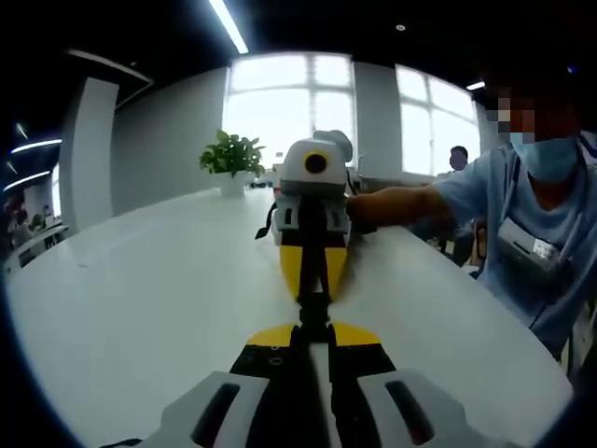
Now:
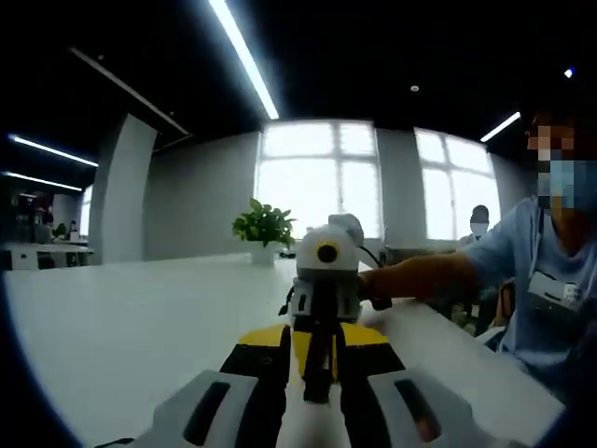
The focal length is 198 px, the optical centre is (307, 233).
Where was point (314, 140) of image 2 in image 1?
[287, 71]
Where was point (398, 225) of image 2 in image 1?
[373, 156]
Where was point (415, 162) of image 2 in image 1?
[394, 98]
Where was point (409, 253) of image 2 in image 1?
[384, 183]
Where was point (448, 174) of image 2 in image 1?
[428, 112]
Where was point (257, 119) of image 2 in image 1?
[225, 55]
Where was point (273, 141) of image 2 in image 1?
[242, 74]
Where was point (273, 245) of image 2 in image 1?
[242, 175]
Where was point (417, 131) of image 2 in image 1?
[398, 67]
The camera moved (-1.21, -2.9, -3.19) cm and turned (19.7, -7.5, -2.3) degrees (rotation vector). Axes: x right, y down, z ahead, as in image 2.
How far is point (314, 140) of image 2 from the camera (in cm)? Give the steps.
In image 1: (287, 71)
Lens distortion: too large to triangulate
Depth by eye ~ 269.8 cm
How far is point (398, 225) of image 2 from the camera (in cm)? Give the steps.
In image 1: (373, 156)
Lens distortion: too large to triangulate
Depth by eye ~ 242.7 cm
